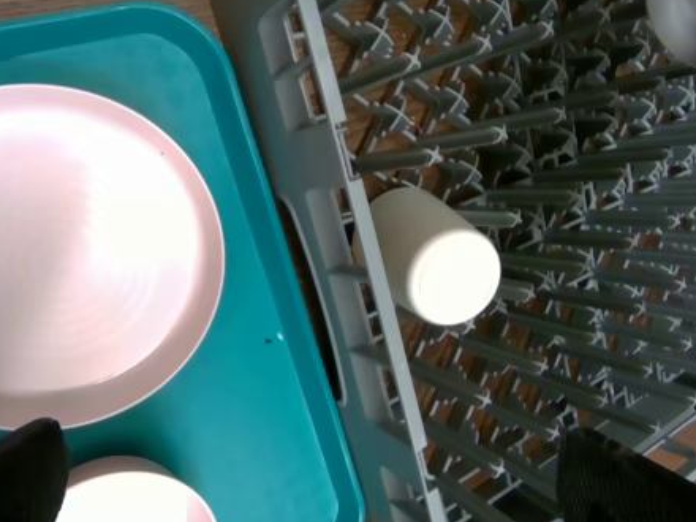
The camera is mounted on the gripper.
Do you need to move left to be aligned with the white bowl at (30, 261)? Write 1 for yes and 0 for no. 1
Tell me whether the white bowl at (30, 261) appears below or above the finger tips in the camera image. above
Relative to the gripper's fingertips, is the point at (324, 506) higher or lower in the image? lower
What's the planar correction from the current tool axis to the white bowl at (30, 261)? left: 159 mm, down: 52 mm
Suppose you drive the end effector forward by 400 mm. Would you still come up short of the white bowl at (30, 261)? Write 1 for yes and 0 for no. 0
